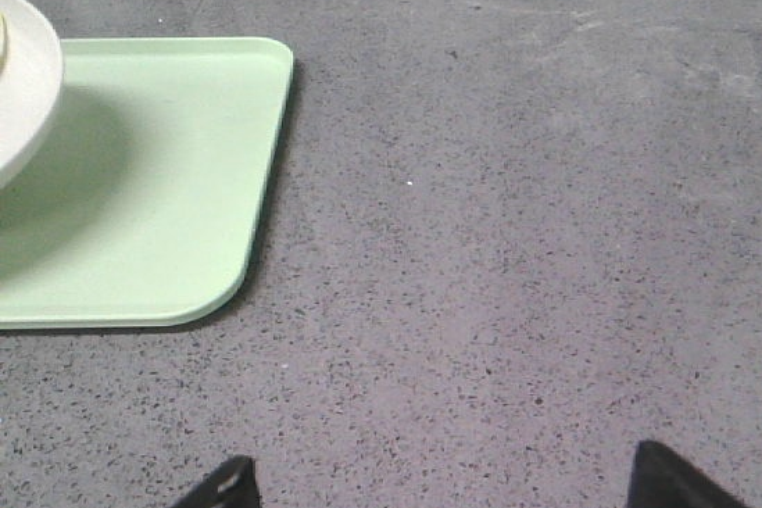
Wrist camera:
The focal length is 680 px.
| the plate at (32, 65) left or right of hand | left |
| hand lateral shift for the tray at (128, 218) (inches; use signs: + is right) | -7.0 |
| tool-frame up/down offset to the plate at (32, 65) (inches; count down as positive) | -2.6 |
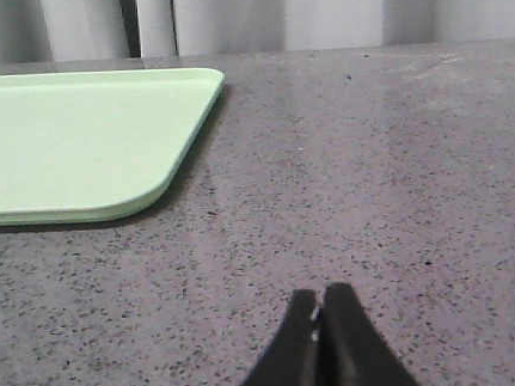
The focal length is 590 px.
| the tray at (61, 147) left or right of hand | left |
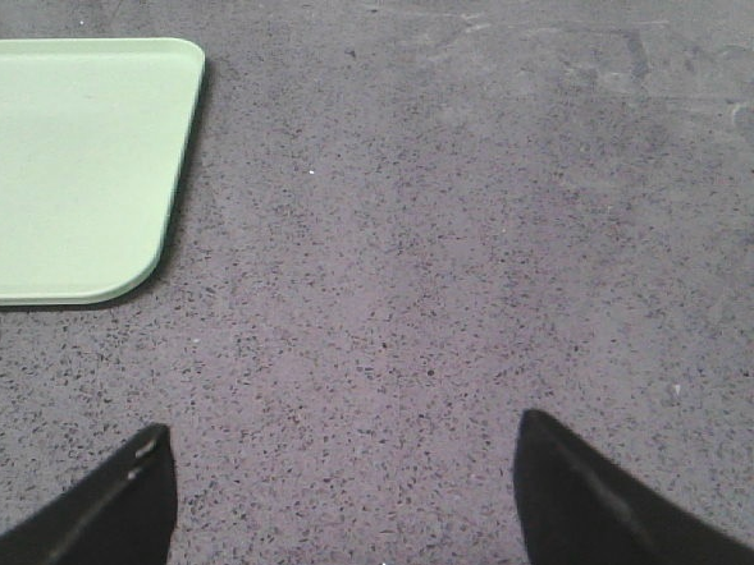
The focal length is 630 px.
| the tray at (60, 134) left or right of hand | left |
